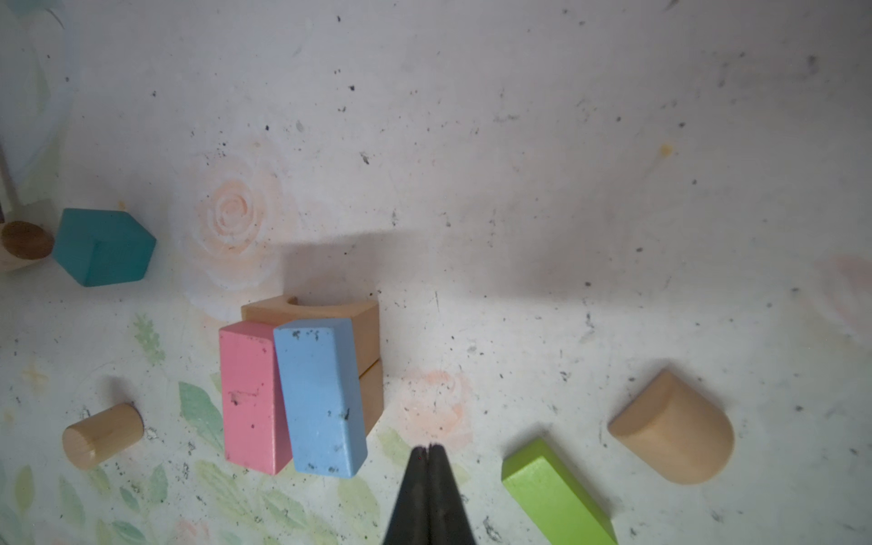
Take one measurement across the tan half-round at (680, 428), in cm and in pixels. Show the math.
Real span ≈ 3.4 cm
Edges: (650, 466), (705, 397)
Span in pixels = √((705 - 650)² + (466 - 397)²) = 88 px
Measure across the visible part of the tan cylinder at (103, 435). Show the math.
Real span ≈ 2.9 cm
Edges: (94, 415), (112, 456)
Span in pixels = √((112 - 94)² + (456 - 415)²) = 45 px
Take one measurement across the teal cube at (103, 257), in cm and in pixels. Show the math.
Real span ≈ 4.2 cm
Edges: (102, 285), (106, 210)
Span in pixels = √((106 - 102)² + (285 - 210)²) = 75 px
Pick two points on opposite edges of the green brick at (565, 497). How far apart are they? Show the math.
Real span ≈ 2.8 cm
Edges: (535, 523), (582, 484)
Span in pixels = √((582 - 535)² + (523 - 484)²) = 61 px
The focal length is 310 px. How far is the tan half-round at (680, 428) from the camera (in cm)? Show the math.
Distance = focal length · real span / span in pixels = 310 · 3.4 / 88 = 12.0 cm
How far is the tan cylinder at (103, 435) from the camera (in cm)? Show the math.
Distance = focal length · real span / span in pixels = 310 · 2.9 / 45 = 20.0 cm
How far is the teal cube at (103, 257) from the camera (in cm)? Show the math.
Distance = focal length · real span / span in pixels = 310 · 4.2 / 75 = 17.4 cm
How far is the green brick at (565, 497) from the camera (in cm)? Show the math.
Distance = focal length · real span / span in pixels = 310 · 2.8 / 61 = 14.2 cm
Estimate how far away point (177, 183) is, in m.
0.181
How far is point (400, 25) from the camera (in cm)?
13.6
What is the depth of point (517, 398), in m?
0.148
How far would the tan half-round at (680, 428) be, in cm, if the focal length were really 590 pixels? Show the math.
Distance = focal length · real span / span in pixels = 590 · 3.4 / 88 = 22.8 cm
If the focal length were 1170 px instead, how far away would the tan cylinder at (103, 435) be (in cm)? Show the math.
Distance = focal length · real span / span in pixels = 1170 · 2.9 / 45 = 75.4 cm
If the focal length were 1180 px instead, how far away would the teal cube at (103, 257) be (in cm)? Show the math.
Distance = focal length · real span / span in pixels = 1180 · 4.2 / 75 = 66.1 cm
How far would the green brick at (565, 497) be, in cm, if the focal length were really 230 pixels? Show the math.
Distance = focal length · real span / span in pixels = 230 · 2.8 / 61 = 10.6 cm
